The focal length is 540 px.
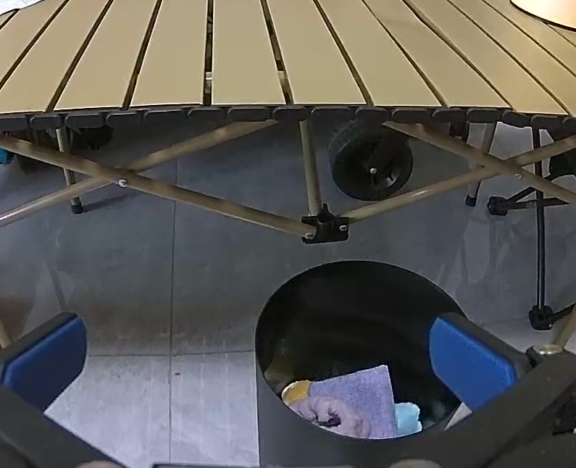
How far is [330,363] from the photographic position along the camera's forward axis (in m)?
0.70

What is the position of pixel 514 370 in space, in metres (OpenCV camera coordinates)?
(0.046, 0.028, 0.101)

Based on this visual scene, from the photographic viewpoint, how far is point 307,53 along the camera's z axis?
46.4 centimetres

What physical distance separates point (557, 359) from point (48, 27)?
573 mm

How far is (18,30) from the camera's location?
50.7 cm

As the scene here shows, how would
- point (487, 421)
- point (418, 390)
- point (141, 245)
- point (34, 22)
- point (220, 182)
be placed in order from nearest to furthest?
point (487, 421) < point (34, 22) < point (418, 390) < point (141, 245) < point (220, 182)

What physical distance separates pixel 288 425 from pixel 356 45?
1.172ft

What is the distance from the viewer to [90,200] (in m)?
1.09

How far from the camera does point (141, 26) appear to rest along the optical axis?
0.51 m

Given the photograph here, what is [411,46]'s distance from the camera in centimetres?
49.7

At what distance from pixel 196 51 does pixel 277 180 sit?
2.336 feet

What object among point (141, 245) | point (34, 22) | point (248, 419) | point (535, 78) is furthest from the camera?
point (141, 245)

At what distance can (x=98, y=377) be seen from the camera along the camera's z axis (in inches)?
30.48

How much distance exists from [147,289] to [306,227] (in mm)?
450

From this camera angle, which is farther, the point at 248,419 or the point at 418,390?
the point at 248,419

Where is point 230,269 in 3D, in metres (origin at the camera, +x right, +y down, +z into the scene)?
(-0.103, 0.063, 0.965)

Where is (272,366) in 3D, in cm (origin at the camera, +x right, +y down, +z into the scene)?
(-1.7, 15.9, 63.3)

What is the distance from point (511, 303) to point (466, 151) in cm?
51.7

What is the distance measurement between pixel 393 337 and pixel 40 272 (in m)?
0.65

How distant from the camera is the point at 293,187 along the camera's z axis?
115.6cm

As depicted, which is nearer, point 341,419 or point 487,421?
point 487,421

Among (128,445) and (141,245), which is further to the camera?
(141,245)

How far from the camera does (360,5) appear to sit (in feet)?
1.93
